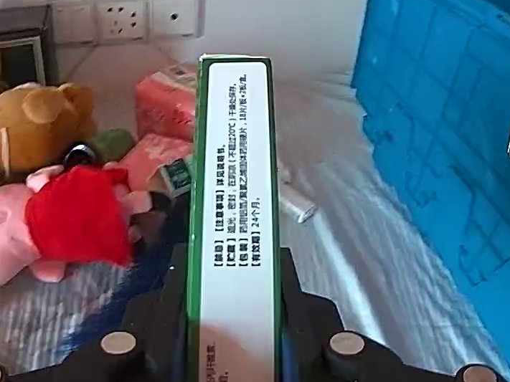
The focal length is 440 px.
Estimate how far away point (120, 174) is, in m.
0.444
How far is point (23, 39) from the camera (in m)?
0.503
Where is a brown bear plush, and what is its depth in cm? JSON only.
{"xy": [31, 125], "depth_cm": 41.4}
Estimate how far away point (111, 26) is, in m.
0.653
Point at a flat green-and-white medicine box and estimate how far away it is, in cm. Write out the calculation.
Pixel: (233, 236)
Edges: (188, 324), (279, 325)
Span in the image = sqrt((279 - 188)^2 + (325 - 324)^2) = 91 px
Real span: about 1.8 cm
Distance from the camera = focal length * real span / span in the image = 440 * 1.8 / 91 = 8.7 cm
